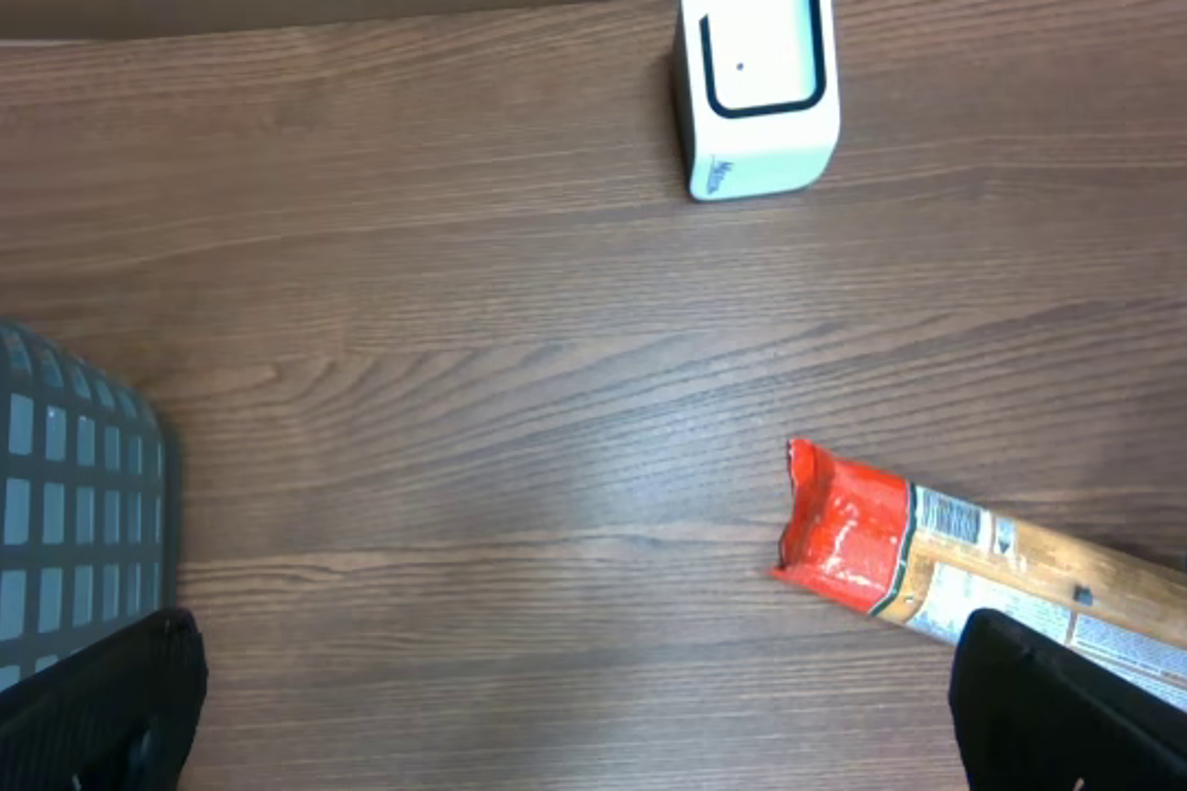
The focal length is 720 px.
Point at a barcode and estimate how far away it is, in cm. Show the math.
Position in the image: (950, 517)
Endpoints: (919, 506), (979, 527)
Apparent size = √((979 − 919)² + (527 − 506)²) = 64 px
Physical size ≈ 3.7 cm
Distance = focal length × physical size / apparent size = 720 × 3.7 / 64 = 41.6 cm
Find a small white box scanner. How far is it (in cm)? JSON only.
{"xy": [755, 45], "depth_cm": 42.5}
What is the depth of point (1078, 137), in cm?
49.6
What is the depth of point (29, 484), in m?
0.295
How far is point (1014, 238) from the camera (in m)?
0.482
